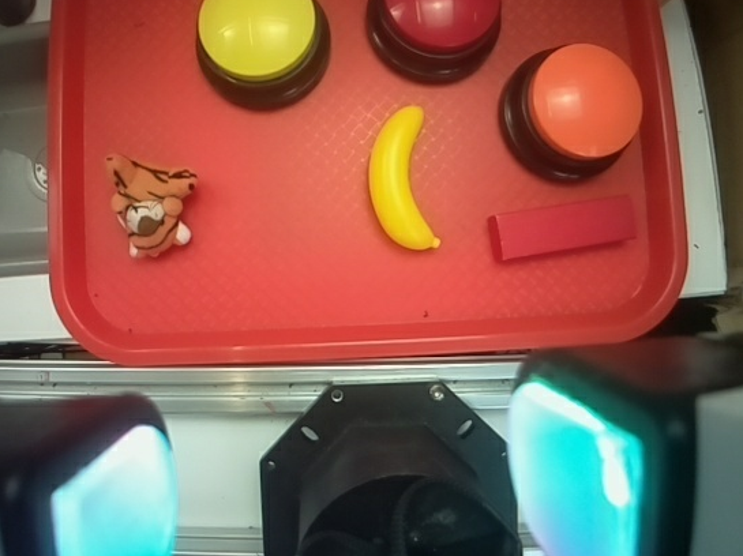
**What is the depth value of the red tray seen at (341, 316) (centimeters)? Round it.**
The red tray seen at (341, 316) appears at a camera distance of 30 centimeters.

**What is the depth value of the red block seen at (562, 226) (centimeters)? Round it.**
The red block seen at (562, 226) appears at a camera distance of 29 centimeters.

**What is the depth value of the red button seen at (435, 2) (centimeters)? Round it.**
The red button seen at (435, 2) appears at a camera distance of 27 centimeters.

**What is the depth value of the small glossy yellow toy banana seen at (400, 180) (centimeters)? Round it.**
The small glossy yellow toy banana seen at (400, 180) appears at a camera distance of 29 centimeters.

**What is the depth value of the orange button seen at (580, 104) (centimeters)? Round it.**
The orange button seen at (580, 104) appears at a camera distance of 27 centimeters.

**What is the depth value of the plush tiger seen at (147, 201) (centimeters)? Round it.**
The plush tiger seen at (147, 201) appears at a camera distance of 28 centimeters.

